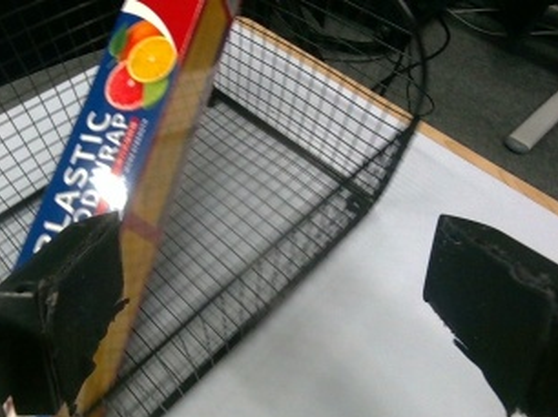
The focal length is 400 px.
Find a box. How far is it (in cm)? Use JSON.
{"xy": [121, 161], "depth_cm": 20.8}
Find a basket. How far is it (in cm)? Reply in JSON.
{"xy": [245, 232], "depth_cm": 31.1}
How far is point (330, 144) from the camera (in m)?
0.336
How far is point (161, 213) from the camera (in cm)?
23.7
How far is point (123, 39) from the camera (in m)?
0.229
